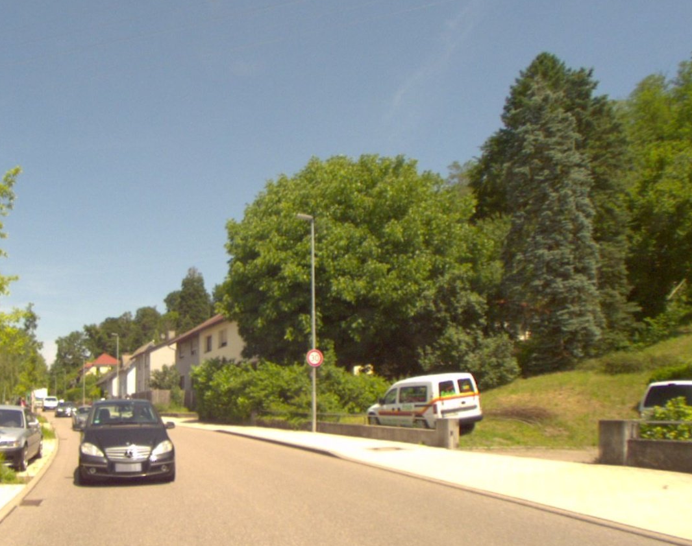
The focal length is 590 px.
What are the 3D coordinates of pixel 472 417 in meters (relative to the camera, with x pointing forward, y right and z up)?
(18.39, 3.40, -4.19)

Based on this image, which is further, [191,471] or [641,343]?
[641,343]

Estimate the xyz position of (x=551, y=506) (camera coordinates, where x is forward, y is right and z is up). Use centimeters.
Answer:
(893, 272, -327)

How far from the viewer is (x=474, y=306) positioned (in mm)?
28931

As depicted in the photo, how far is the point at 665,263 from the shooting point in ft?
108

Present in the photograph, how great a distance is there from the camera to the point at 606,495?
980cm

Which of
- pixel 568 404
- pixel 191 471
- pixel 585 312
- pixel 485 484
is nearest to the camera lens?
pixel 485 484

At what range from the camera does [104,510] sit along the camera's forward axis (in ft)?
25.7

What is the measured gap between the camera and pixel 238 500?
896 cm

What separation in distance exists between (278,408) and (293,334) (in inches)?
192

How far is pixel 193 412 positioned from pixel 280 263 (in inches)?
573

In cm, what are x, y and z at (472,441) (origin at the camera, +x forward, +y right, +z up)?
(1769, 334, -473)

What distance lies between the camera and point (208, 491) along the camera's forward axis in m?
9.61

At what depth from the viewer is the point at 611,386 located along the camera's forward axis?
2359 centimetres

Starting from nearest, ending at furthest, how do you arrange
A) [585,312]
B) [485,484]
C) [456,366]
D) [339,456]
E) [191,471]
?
1. [485,484]
2. [191,471]
3. [339,456]
4. [585,312]
5. [456,366]

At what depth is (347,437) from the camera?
19808 mm

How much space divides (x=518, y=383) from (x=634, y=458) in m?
16.1

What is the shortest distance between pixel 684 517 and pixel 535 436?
10435mm

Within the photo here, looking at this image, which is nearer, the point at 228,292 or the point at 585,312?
the point at 585,312

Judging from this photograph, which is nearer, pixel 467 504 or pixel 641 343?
pixel 467 504

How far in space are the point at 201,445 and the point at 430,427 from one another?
704cm

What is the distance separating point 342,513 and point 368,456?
676 cm

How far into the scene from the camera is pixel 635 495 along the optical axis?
9.76 meters
